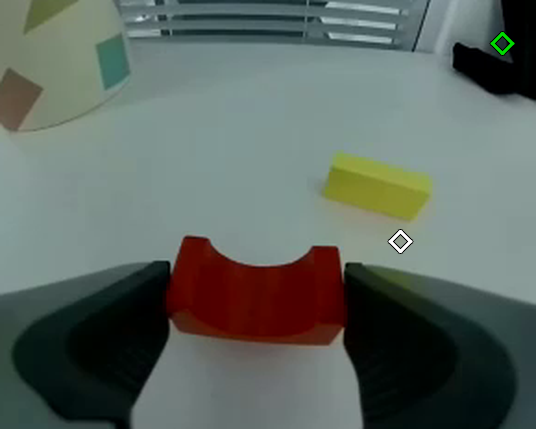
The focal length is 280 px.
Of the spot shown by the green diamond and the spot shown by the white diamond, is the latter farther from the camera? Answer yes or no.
no
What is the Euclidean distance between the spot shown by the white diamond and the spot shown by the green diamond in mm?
approximately 372mm
